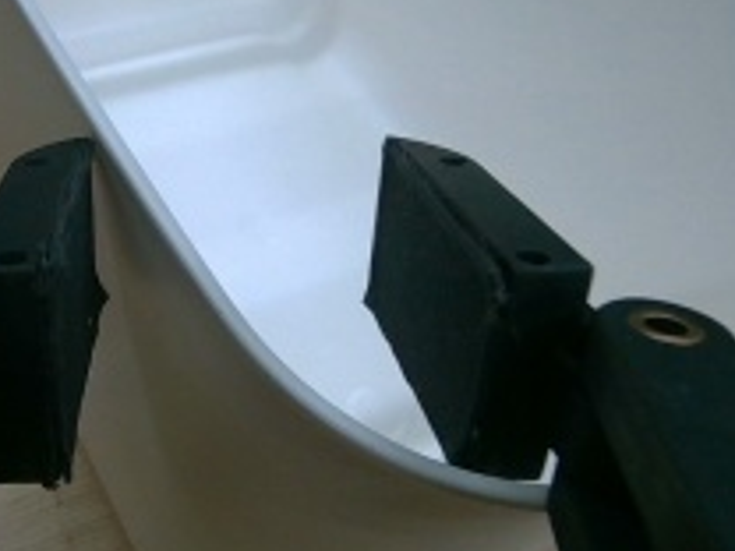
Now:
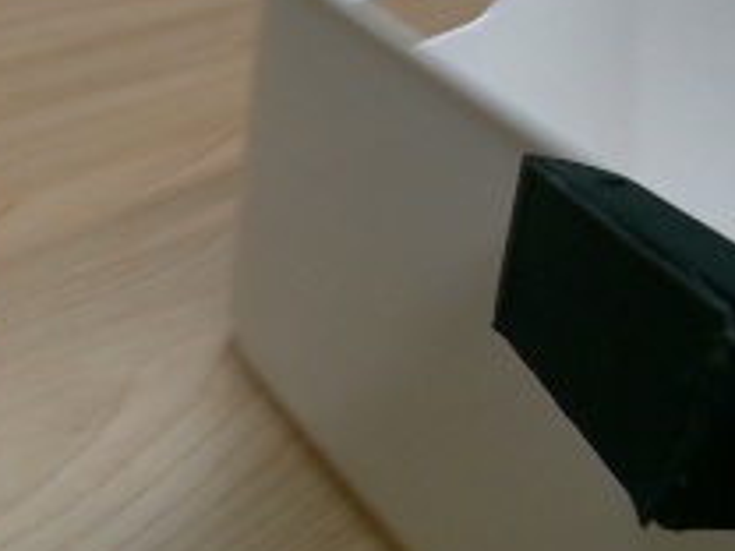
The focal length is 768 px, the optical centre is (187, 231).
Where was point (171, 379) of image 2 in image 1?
hidden
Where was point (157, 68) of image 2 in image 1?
hidden
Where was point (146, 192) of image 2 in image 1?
hidden
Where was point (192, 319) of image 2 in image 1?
hidden
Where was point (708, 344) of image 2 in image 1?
on the gripper
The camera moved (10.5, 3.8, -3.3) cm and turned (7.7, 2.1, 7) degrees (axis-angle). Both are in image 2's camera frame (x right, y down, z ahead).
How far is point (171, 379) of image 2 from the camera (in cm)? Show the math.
Match in image 1: hidden, so can't triangulate
Depth by eye ≈ 25.9 cm
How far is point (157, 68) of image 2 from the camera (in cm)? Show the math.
Match in image 1: hidden, so can't triangulate
Depth by eye ≈ 39.8 cm
